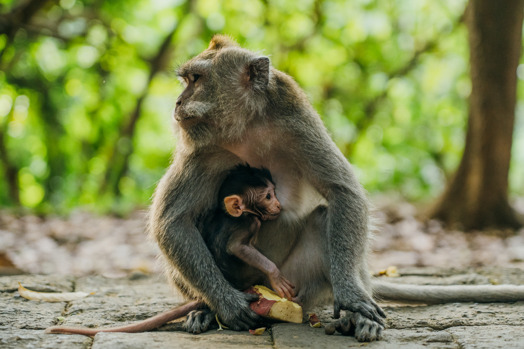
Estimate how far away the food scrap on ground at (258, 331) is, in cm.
261.3
